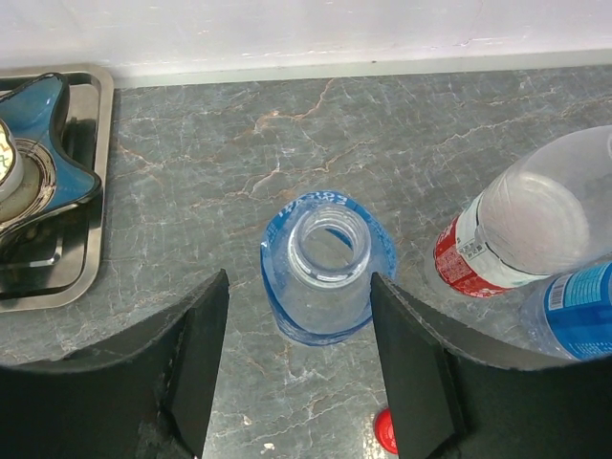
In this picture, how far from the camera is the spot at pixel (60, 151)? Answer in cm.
33.2 centimetres
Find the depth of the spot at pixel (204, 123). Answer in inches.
15.2 inches
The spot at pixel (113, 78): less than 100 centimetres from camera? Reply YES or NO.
YES
